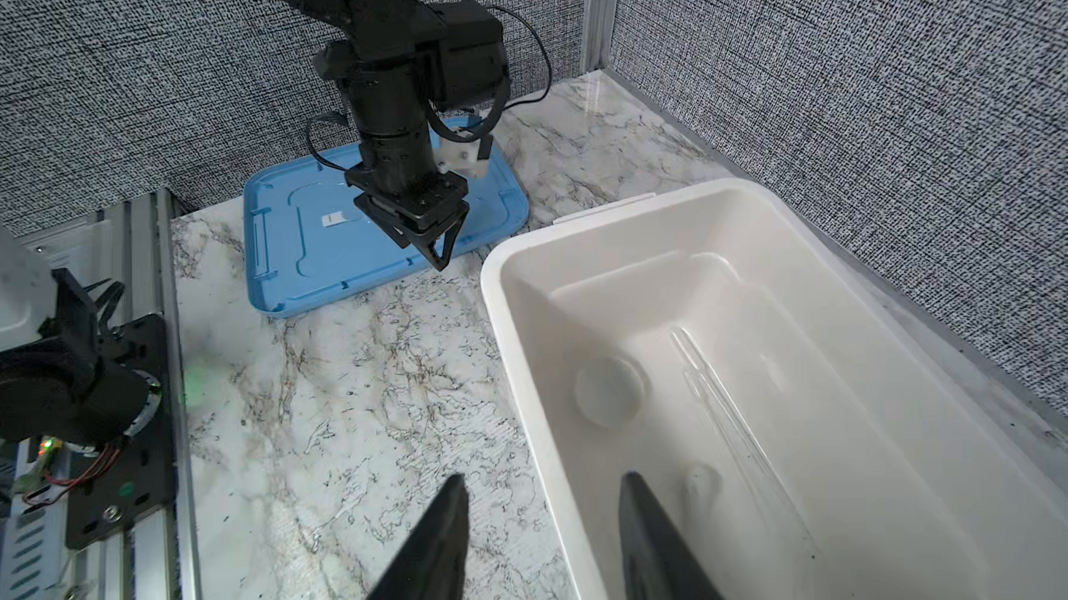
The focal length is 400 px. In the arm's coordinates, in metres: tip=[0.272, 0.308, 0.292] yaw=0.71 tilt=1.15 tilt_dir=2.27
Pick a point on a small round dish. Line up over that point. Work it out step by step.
Small round dish: pixel (609, 389)
Where the gripper would land: (531, 579)
Offset right in the image ≈ 0.075 m
Offset up in the image ≈ 0.143 m
Image right, in the arm's axes = (cos(yaw), sin(yaw)) = (cos(0.71), sin(0.71)) = (0.758, 0.652)
Image up, in the arm's axes = (-sin(yaw), cos(yaw)) = (-0.652, 0.758)
Move = offset right × image right + offset up × image up = 0.075 × (0.758, 0.652) + 0.143 × (-0.652, 0.758) = (-0.036, 0.157) m
Target = tip + move = (0.272, 0.308) + (-0.036, 0.157) = (0.236, 0.465) m
Distance to move = √((-0.036)² + 0.157²) = 0.161 m
Already lined up (within 0.02 m)? 0.161 ≥ 0.02, so no
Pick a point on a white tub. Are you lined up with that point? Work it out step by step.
White tub: pixel (671, 198)
Where the gripper would land: (531, 579)
Offset right in the image ≈ 0.103 m
Offset up in the image ≈ 0.211 m
Image right, in the arm's axes = (cos(yaw), sin(yaw)) = (cos(0.71), sin(0.71)) = (0.758, 0.652)
Image up, in the arm's axes = (-sin(yaw), cos(yaw)) = (-0.652, 0.758)
Move = offset right × image right + offset up × image up = 0.103 × (0.758, 0.652) + 0.211 × (-0.652, 0.758) = (-0.059, 0.227) m
Target = tip + move = (0.272, 0.308) + (-0.059, 0.227) = (0.213, 0.535) m
Distance to move = √((-0.059)² + 0.227²) = 0.235 m
Lined up (within 0.02 m)? 0.235 ≥ 0.02, so no
